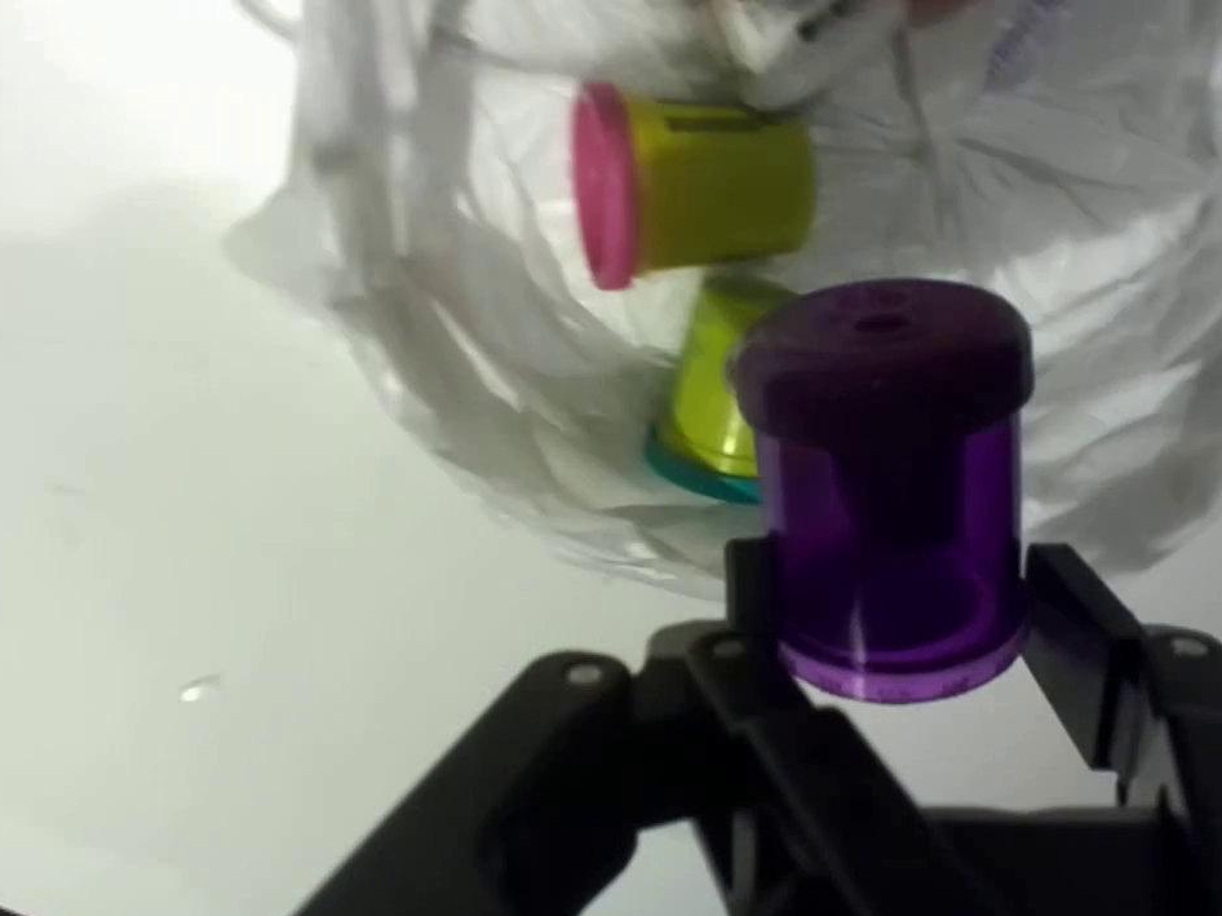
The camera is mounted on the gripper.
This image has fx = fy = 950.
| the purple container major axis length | 0.072 m |
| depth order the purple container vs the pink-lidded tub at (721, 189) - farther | the pink-lidded tub |
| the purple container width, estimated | 0.041 m |
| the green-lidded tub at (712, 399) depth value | 0.254 m |
